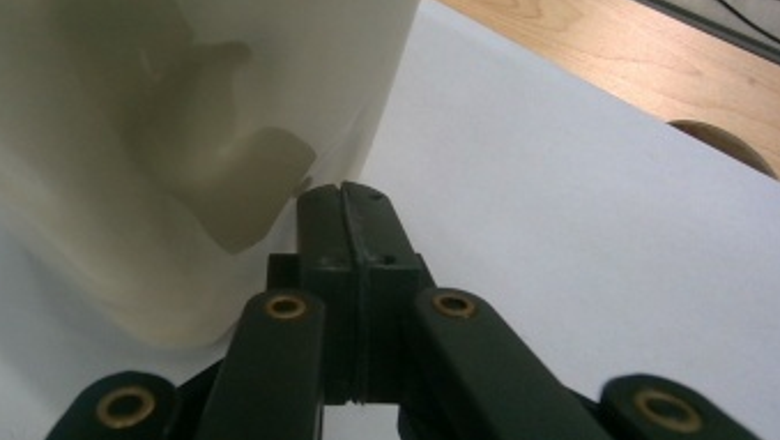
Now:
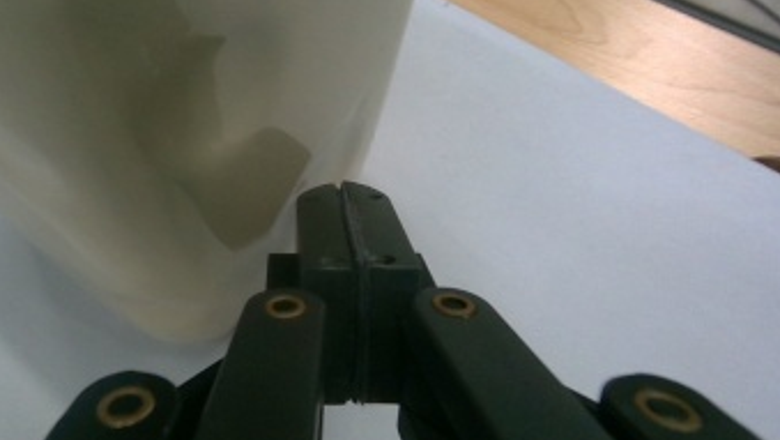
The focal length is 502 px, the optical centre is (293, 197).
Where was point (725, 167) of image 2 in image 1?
[636, 127]
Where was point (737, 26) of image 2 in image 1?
[700, 20]
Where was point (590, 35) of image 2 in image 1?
[525, 11]
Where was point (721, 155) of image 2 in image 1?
[633, 116]
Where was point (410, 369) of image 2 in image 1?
on the gripper
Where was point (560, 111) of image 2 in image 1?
[484, 77]
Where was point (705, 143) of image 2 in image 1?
[619, 106]
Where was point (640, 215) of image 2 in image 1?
[554, 170]
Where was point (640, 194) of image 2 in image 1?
[555, 151]
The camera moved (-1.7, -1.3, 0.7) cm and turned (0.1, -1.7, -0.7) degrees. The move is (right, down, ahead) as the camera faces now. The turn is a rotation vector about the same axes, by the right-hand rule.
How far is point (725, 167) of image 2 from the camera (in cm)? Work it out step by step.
Match in image 1: (636, 127)
Lens distortion: small
With the camera's turn undone = (636, 127) rotated by (-0.1, 1.7, 0.7) degrees = (659, 131)
Disparity in x = 659 - 725 = -66 px
Pixels from centre = 659 - 293 = 366 px
Depth = (focal length * move right - pixels from centre * move ahead) / disparity = (502 * (-1.7) - 366 * 0.7) / (-66) = (-853.4 - 256.2) / (-66) = -1109.6 / (-66) = 16.8 cm
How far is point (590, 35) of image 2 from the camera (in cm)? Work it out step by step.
Match in image 1: (525, 11)
Lens distortion: small
With the camera's turn undone = (525, 11) rotated by (-0.1, 1.7, 0.7) degrees = (545, 12)
Disparity in x = 545 - 590 = -45 px
Pixels from centre = 545 - 293 = 252 px
Depth = (focal length * move right - pixels from centre * move ahead) / disparity = (502 * (-1.7) - 252 * 0.7) / (-45) = (-853.4 - 176.4) / (-45) = -1029.8 / (-45) = 22.9 cm
